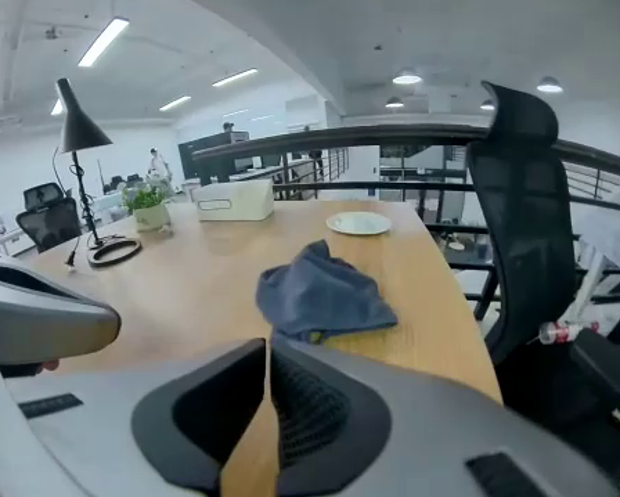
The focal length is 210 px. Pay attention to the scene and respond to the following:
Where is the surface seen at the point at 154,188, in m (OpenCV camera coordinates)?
(-0.479, -0.183, 0.523)

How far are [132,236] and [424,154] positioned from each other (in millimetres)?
6537

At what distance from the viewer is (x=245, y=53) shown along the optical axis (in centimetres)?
322.2

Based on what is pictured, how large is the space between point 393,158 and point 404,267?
6.363m

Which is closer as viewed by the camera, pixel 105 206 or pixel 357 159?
pixel 105 206

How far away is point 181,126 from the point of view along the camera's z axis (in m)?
4.742

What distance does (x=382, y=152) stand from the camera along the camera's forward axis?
5610 millimetres

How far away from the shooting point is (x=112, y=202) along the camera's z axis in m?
2.479

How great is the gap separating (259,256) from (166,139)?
673.0 centimetres

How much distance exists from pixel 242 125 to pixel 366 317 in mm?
5641

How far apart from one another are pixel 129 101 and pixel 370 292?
22.537 ft

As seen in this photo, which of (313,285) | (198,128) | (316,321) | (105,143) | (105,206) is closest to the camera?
(316,321)

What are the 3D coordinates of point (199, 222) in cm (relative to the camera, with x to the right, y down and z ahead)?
(-34.4, -8.1, 59.4)

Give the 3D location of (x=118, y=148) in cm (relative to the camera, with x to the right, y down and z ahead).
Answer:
(-471.2, -248.6, 355.1)

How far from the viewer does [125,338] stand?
0.181 metres

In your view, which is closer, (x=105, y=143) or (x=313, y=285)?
(x=313, y=285)

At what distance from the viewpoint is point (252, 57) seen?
332.7cm

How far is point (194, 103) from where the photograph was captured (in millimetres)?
4383

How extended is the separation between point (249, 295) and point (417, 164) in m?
6.455

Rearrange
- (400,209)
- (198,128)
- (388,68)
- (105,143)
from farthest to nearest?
(198,128)
(388,68)
(400,209)
(105,143)

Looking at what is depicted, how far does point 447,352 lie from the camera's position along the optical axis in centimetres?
17.4

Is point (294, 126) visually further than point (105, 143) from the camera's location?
Yes

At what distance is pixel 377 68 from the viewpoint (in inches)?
141.30
